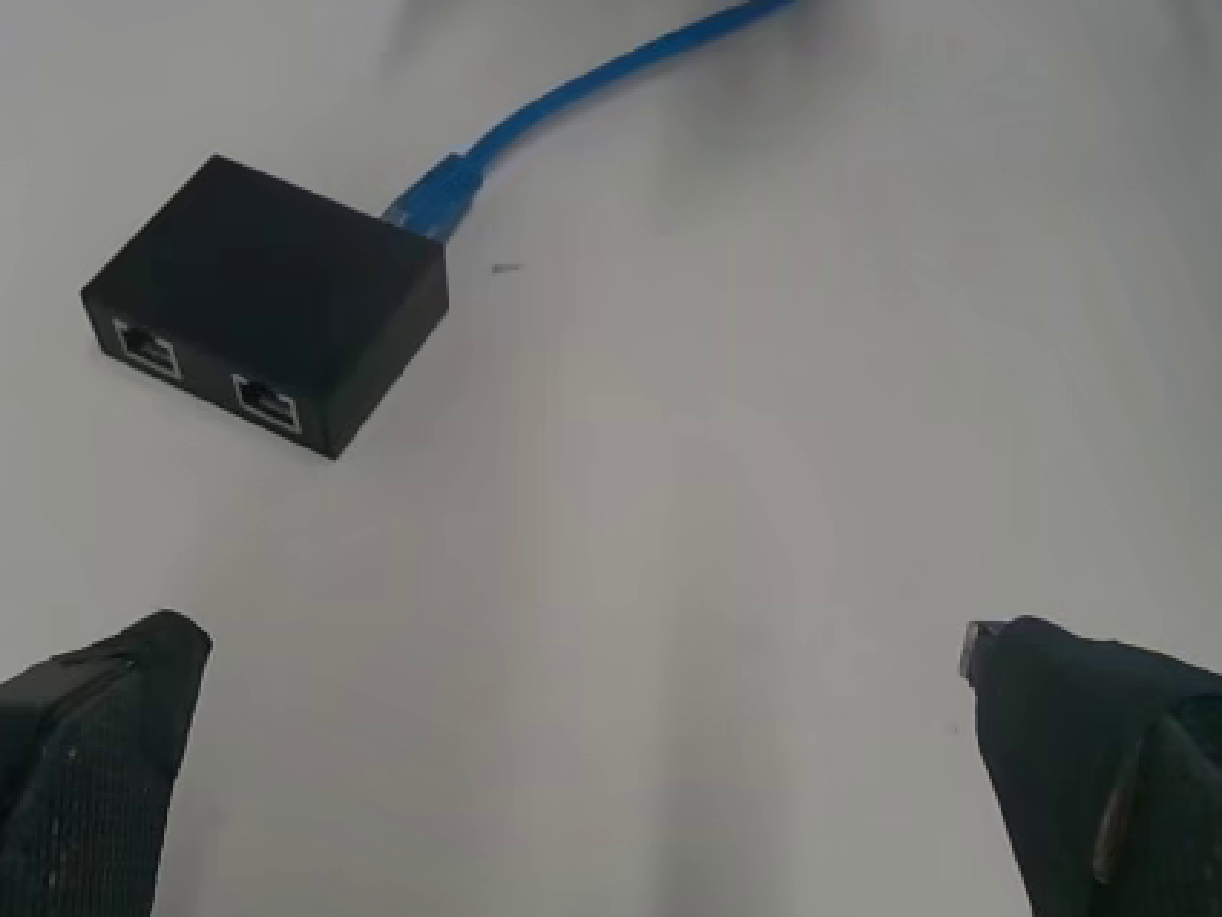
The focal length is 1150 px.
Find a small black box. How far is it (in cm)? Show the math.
Position in the image: (260, 297)
Edge pixels: (138, 236), (407, 361)
Size in the image = √((407 − 138)² + (361 − 236)²) = 297 px
Physical size ≈ 5.6 cm
Depth = focal length × physical size ÷ size in the image = 1150 × 5.6 ÷ 297 = 21.7 cm
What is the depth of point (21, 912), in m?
0.067
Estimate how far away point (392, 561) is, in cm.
20.1
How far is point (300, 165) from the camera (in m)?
0.249
